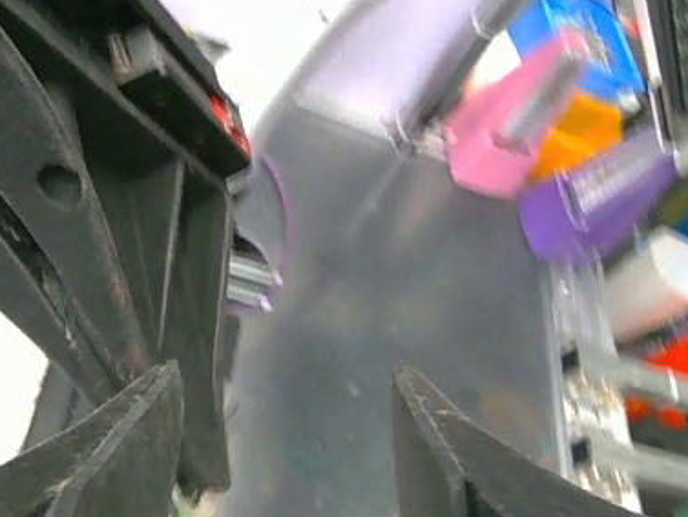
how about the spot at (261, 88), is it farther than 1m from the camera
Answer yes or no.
no
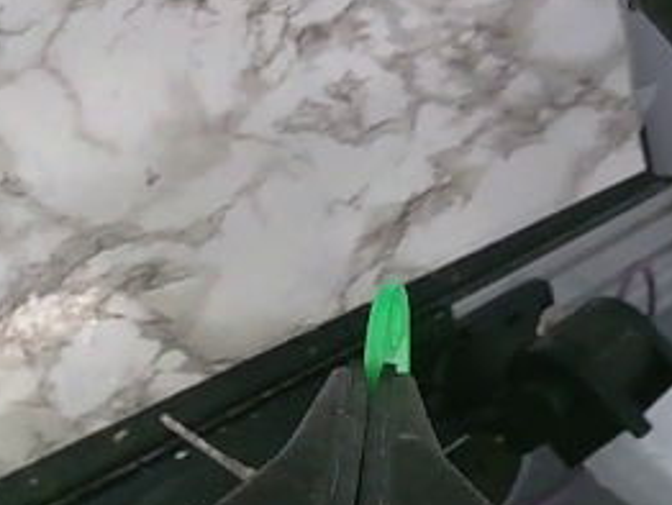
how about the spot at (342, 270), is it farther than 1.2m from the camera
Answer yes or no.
no
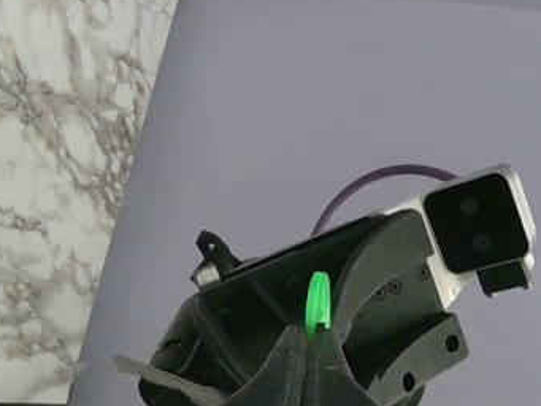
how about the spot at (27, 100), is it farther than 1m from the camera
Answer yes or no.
no
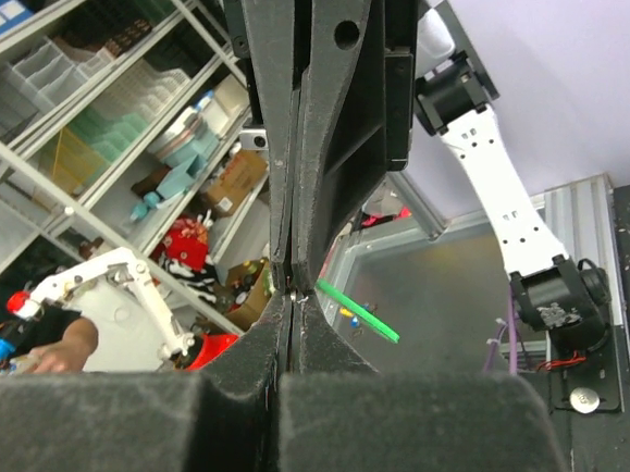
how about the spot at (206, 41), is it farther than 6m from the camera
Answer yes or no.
no
